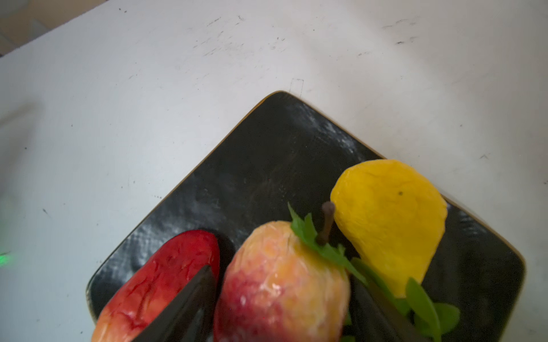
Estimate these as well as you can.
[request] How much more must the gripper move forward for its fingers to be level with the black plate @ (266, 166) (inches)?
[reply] 2.9 inches along the approach axis.
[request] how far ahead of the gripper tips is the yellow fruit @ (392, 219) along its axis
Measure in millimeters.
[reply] About 6 millimeters, forward only.
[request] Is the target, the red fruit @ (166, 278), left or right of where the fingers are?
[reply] Left for the red fruit @ (166, 278).
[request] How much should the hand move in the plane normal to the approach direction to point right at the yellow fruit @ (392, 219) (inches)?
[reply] It's 2.1 inches right and 1.1 inches up in the gripper's frame.
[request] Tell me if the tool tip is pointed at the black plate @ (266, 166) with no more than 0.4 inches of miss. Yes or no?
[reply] no
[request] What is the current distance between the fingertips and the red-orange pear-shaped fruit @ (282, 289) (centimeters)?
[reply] I estimate 2.3 centimeters.
